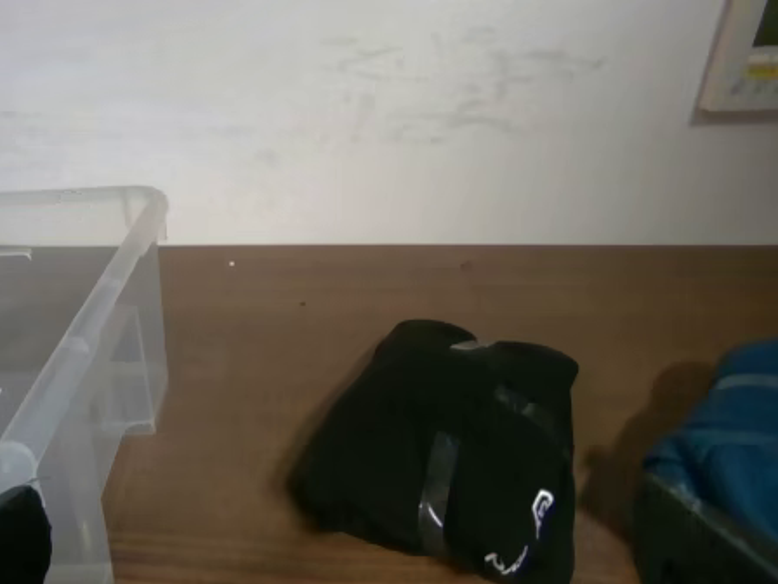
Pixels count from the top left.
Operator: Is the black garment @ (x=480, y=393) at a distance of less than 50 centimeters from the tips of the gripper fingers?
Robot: yes
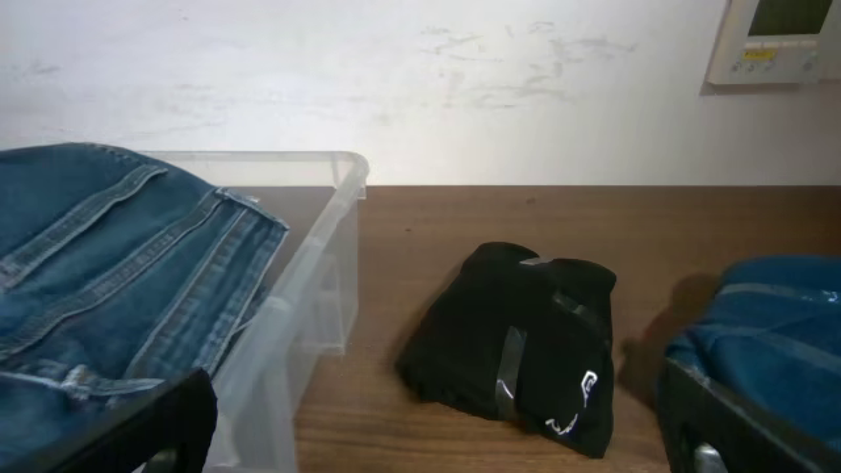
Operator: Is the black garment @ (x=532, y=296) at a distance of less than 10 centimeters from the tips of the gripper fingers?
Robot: no
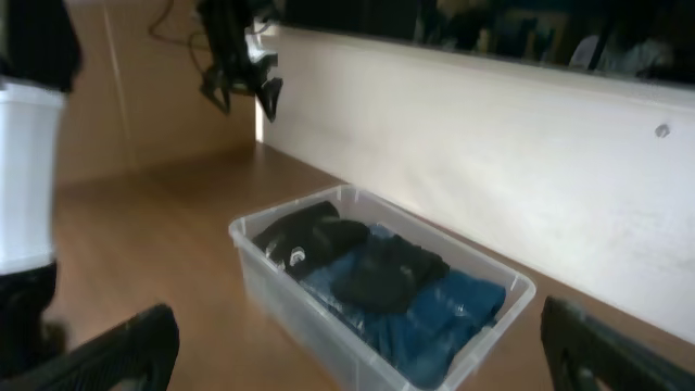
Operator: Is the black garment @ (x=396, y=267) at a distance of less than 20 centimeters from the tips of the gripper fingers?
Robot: no
